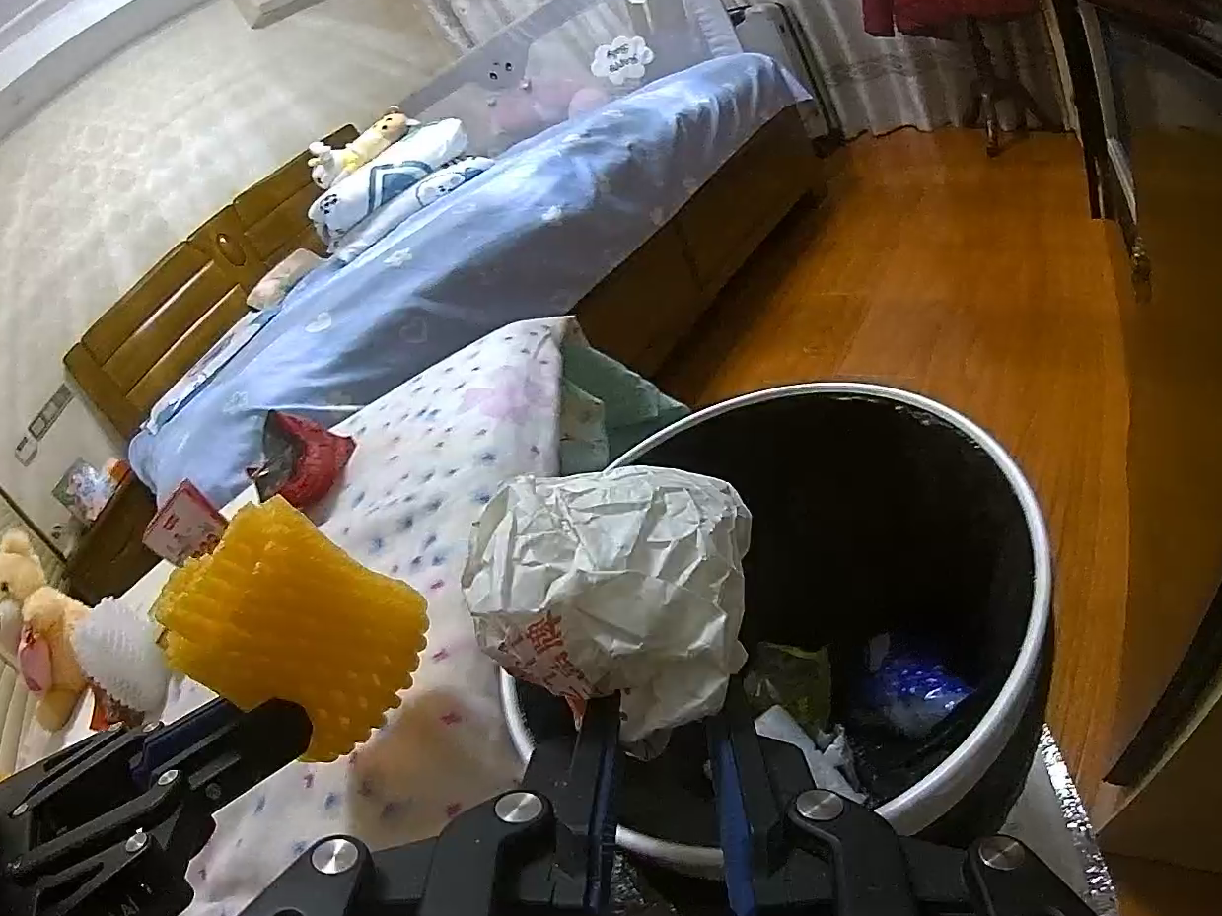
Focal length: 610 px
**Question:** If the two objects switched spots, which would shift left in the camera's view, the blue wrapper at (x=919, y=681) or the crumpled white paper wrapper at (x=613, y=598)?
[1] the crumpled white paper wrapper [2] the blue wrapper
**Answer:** 2

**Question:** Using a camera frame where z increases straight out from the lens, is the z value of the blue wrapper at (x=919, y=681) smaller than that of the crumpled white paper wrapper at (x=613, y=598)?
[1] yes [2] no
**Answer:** 2

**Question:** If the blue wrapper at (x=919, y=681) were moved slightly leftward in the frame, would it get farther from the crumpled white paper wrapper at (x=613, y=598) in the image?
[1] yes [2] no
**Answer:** 2

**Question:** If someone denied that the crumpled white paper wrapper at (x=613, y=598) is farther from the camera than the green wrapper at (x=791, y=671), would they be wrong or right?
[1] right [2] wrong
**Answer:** 1

